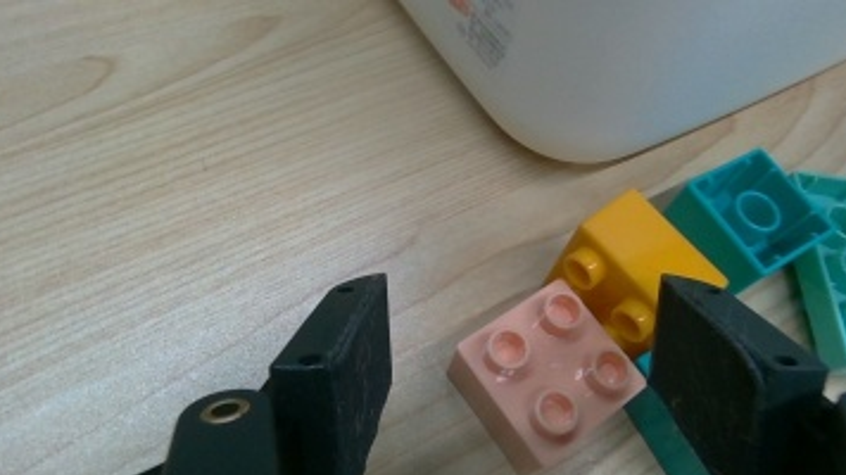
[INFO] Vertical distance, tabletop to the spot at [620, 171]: 0.0 centimeters
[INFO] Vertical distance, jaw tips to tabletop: 2.2 centimeters
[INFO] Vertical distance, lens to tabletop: 12.4 centimeters
